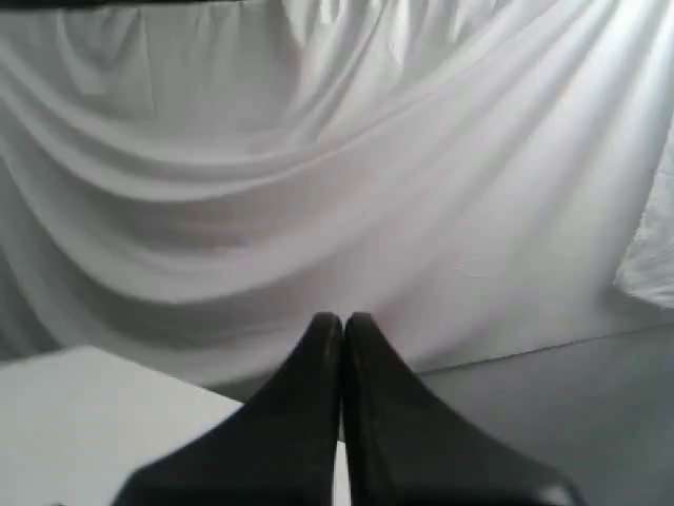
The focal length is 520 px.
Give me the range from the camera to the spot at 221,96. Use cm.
The camera is 147 cm from the spot at 221,96.
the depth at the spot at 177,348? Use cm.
Its depth is about 164 cm.
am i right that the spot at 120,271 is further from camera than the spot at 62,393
Yes.
